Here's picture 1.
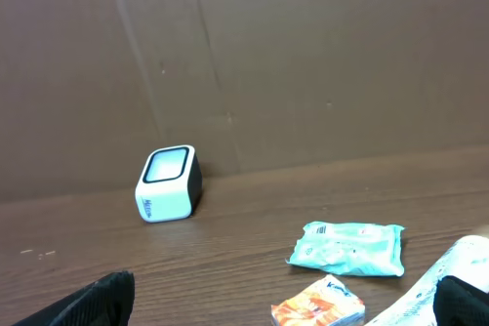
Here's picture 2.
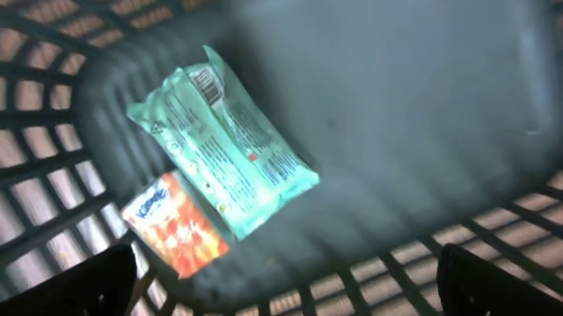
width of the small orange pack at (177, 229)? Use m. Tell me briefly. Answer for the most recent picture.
The small orange pack at (177, 229): about 0.050 m.

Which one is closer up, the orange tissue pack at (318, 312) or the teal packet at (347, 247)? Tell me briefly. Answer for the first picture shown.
The orange tissue pack, I think.

